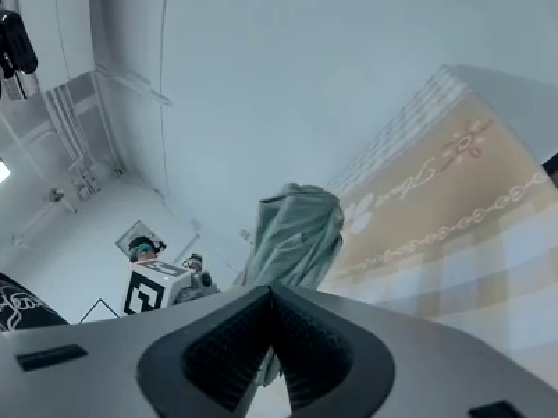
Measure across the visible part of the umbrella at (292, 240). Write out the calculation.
Actual size ≈ 8.1 cm
Edges: (255, 229), (336, 254)
Size in pixels = sqrt((336 - 255)^2 + (254 - 229)^2) = 85 px
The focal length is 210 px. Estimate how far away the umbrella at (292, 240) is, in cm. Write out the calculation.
Distance = focal length * actual size / size in pixels = 210 * 8.1 / 85 = 20.0 cm
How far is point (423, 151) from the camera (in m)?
0.40
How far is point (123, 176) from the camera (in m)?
2.19
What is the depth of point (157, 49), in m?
1.02
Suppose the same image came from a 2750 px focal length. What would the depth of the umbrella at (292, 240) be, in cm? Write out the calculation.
Distance = focal length * actual size / size in pixels = 2750 * 8.1 / 85 = 262.1 cm
